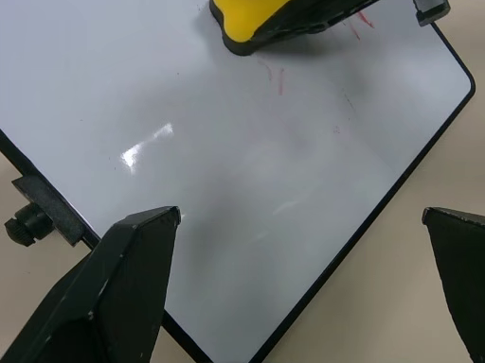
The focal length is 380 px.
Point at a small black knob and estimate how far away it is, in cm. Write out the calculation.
Position in the image: (31, 224)
Edges: (12, 238), (45, 213)
Span in pixels = √((45 − 12)² + (238 − 213)²) = 41 px
Real span ≈ 1.5 cm
Depth = focal length × real span ÷ span in pixels = 380 × 1.5 ÷ 41 = 13.9 cm
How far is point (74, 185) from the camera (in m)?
0.14
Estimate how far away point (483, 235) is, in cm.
7.8
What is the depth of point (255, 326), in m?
0.16
